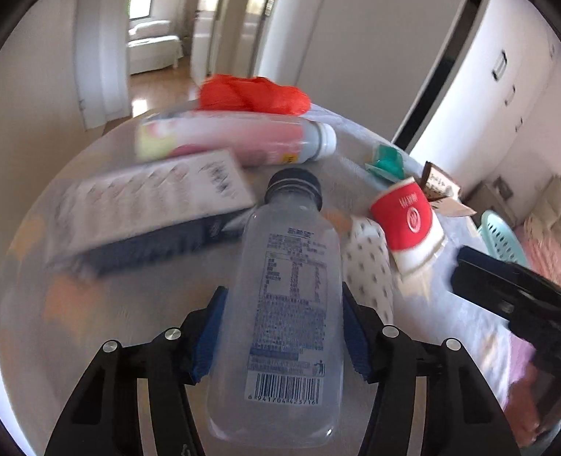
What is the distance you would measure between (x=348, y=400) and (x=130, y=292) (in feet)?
0.48

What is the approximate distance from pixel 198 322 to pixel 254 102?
0.565 feet

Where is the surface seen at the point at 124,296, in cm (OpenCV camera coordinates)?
(-9.3, 4.0, 10.6)

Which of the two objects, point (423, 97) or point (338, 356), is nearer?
point (338, 356)

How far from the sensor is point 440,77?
339 millimetres

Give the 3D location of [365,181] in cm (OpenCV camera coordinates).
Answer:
(8.9, -4.9, 22.3)

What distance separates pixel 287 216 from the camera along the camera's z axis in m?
0.11

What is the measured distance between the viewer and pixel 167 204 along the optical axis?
0.11 m

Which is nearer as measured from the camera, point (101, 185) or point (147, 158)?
point (101, 185)

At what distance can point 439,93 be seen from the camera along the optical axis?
364mm

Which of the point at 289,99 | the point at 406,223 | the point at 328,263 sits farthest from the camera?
the point at 289,99

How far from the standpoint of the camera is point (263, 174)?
7.41 inches

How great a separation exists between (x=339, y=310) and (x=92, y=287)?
0.14 metres

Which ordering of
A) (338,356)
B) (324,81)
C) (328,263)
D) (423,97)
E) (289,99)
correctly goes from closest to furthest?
(338,356) → (328,263) → (289,99) → (423,97) → (324,81)

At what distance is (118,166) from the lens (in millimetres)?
157

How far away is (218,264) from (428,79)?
59.5 cm

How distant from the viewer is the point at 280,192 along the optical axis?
13.4cm

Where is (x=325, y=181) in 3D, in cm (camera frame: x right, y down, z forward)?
(4.2, -4.4, 20.6)

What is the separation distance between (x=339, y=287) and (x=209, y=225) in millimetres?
75

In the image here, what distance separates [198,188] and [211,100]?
0.10 metres

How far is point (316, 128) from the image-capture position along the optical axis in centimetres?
18.7

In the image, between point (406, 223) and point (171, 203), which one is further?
point (406, 223)

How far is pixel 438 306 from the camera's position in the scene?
155mm
